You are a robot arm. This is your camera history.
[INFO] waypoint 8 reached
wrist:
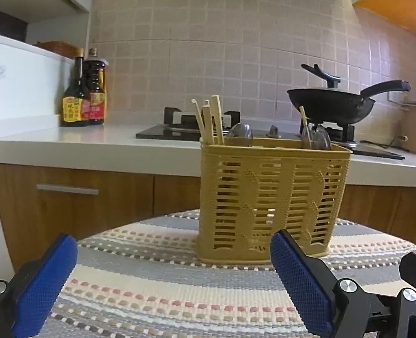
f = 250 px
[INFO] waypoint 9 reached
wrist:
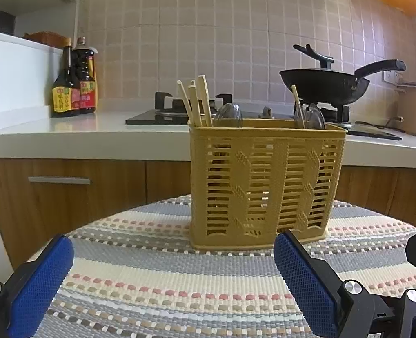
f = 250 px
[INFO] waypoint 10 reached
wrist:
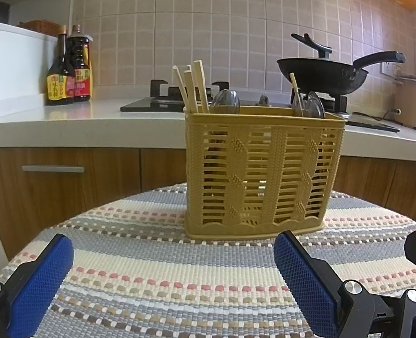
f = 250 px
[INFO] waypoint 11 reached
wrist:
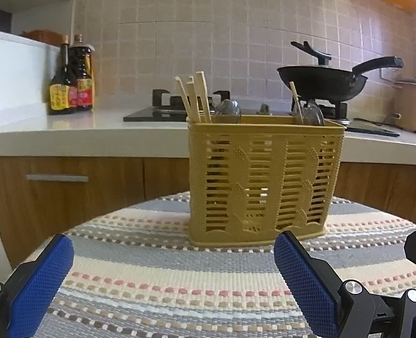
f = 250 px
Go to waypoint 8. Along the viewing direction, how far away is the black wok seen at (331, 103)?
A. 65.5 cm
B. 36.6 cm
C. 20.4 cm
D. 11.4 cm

A

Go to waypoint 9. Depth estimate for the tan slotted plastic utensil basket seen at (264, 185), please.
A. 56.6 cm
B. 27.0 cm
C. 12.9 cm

B

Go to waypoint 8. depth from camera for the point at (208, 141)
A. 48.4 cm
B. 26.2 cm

B

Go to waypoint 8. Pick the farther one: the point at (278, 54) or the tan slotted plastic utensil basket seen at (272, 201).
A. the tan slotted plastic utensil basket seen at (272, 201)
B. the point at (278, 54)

B

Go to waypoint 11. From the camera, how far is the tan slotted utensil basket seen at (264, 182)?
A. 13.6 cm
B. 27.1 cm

B

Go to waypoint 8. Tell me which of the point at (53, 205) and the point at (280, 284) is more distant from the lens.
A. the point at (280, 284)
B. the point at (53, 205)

B

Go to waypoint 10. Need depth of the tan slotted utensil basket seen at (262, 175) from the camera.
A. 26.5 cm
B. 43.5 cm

A

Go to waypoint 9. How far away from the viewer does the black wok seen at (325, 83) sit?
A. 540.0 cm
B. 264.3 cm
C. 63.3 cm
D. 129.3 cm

C

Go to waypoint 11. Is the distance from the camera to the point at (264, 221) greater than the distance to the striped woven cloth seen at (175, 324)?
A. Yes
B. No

A

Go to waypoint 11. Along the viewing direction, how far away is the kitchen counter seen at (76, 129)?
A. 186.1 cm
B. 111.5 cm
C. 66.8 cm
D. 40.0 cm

D

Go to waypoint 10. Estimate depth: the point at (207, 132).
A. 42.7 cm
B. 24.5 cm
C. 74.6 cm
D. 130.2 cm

B

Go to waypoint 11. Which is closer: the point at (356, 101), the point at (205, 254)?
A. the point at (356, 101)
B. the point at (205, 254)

B

